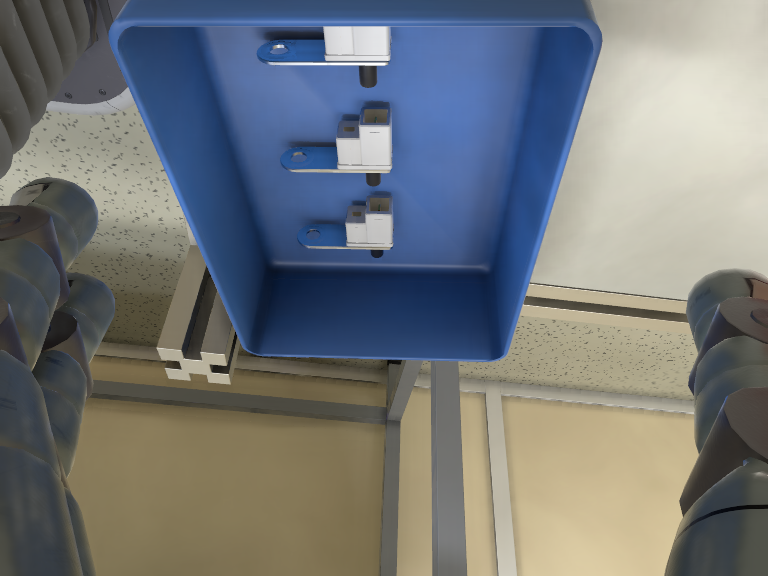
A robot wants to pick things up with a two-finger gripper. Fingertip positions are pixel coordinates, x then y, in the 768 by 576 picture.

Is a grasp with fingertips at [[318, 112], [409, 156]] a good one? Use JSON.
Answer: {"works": true}

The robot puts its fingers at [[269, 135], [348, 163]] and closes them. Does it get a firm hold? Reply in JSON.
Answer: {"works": false, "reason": "finger_hits_object"}

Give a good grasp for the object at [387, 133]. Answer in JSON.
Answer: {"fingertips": [[349, 69], [359, 180]]}

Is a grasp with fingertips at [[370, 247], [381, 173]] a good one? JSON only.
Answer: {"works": true}

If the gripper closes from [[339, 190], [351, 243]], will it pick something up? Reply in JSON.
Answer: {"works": true}

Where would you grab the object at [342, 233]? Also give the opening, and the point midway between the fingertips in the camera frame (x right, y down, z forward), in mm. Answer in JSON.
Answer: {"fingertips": [[293, 201], [447, 204]], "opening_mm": 68, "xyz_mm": [-6, -37, 245]}

